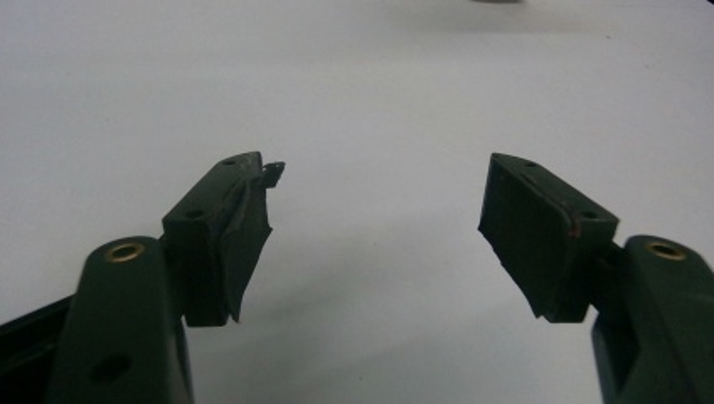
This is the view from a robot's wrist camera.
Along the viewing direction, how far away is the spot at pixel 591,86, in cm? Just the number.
26.9
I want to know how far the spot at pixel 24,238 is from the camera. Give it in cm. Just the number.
11.2
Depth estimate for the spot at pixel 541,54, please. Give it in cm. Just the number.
28.1
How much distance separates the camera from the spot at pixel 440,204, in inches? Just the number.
6.4
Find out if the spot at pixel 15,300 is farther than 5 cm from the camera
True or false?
True.
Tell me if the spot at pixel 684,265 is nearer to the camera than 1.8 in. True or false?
False.
